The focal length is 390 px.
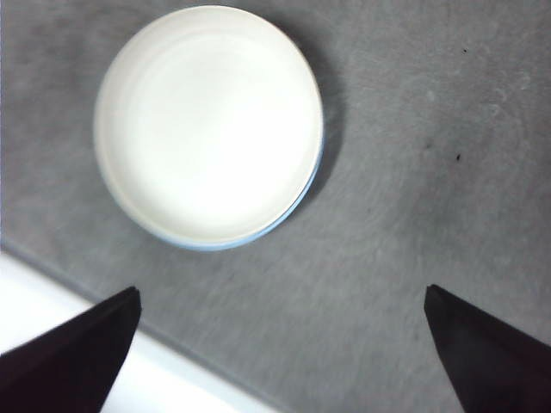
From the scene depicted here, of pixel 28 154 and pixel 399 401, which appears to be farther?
pixel 28 154

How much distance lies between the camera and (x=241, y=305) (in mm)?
347

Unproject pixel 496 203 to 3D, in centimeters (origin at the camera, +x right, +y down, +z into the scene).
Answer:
(16.6, -0.1, 30.2)

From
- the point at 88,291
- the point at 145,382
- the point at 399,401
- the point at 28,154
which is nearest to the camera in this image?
the point at 399,401

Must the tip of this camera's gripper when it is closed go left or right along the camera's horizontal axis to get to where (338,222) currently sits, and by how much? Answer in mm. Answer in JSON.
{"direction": "right", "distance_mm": 47}

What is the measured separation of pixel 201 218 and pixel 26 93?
256mm

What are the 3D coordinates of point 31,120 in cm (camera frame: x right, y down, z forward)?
(-27.0, -9.2, 41.9)

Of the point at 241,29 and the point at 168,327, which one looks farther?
the point at 168,327

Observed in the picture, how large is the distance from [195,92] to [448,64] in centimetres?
22.1

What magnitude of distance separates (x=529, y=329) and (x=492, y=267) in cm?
5.2

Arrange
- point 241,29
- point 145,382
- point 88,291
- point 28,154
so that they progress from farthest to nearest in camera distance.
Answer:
point 28,154 > point 88,291 > point 145,382 > point 241,29

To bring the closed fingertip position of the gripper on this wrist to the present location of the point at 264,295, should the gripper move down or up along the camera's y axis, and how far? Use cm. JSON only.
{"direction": "down", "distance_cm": 5.0}

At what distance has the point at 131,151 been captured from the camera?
37.1 cm

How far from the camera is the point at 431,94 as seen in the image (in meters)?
0.32

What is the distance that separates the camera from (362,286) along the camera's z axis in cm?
32.1

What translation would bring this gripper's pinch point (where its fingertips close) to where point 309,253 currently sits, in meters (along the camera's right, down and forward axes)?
(0.022, 0.012, 0.211)

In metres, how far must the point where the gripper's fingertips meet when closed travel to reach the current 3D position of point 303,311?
0.22

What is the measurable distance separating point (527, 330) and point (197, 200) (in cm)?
28.6

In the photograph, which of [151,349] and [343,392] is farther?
[151,349]

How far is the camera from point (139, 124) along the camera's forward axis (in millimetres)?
374

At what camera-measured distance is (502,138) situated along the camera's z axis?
0.30m

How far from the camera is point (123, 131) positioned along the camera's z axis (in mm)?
373

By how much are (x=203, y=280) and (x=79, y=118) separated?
0.22 m

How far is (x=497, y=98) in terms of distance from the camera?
30.7cm

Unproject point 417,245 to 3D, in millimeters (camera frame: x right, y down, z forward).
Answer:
(109, 32, 314)

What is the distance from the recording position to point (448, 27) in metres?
0.32

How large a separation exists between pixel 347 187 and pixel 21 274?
0.35 metres
